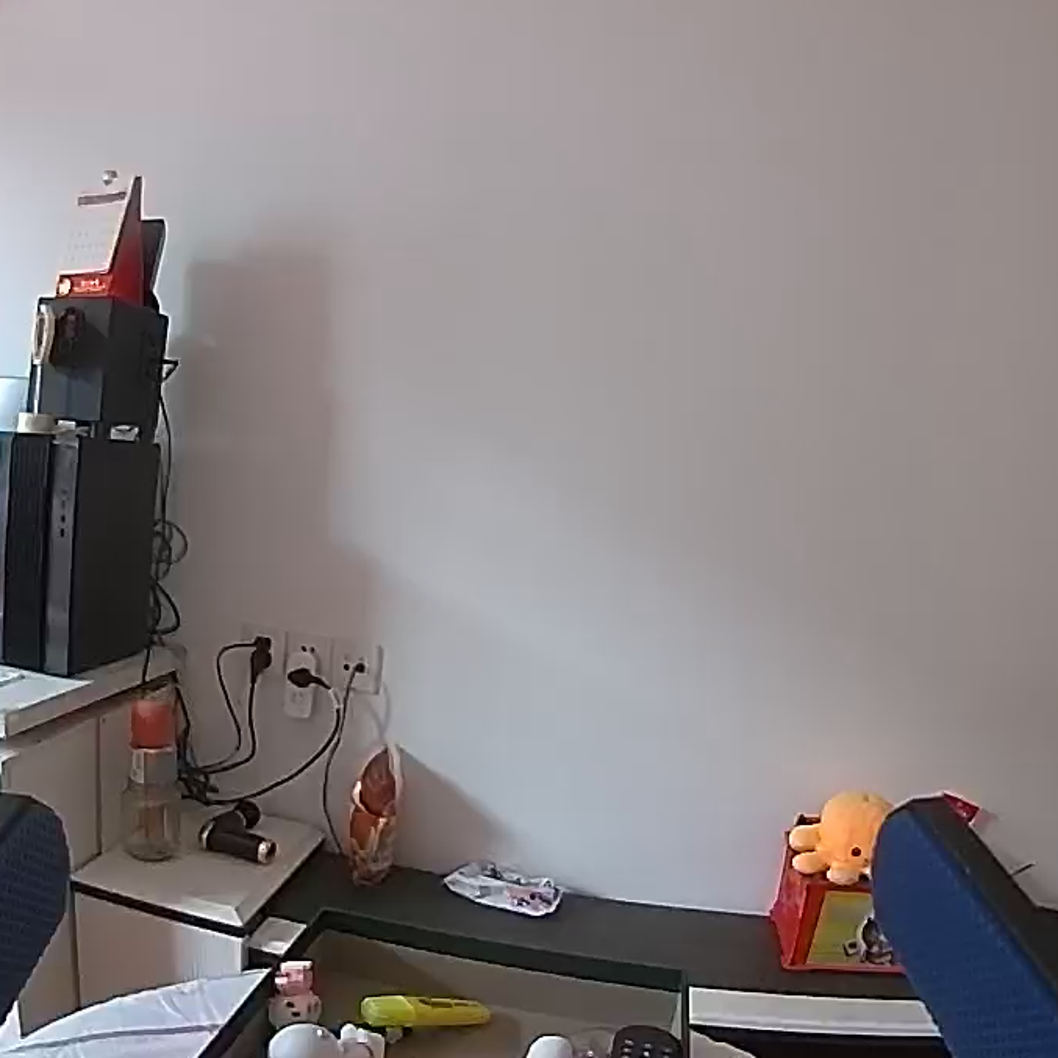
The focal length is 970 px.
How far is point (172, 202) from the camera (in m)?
1.684
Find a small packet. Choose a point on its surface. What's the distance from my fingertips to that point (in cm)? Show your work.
Where the fingertips would meet: at (470, 799), depth ~ 12.9 cm
Small packet: at (502, 886), depth ~ 152.7 cm
Forward = object depth - fingertip depth = 152.7 - 12.9 = 139.8 cm
Right of the fingertips ~ 6.5 cm
Down from the fingertips ~ 55.0 cm
Straight-line distance = sqrt(forward**2 + right**2 + down**2) = sqrt(139.8**2 + 6.5**2 + 55.0**2) = 150.4 cm
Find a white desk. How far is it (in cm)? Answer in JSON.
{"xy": [27, 700], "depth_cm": 121.9}
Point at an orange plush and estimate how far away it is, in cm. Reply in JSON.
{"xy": [841, 877], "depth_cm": 130.0}
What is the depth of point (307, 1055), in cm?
49.4
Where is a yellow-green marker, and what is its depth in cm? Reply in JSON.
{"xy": [425, 1013], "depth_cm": 59.9}
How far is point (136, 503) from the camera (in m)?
1.533
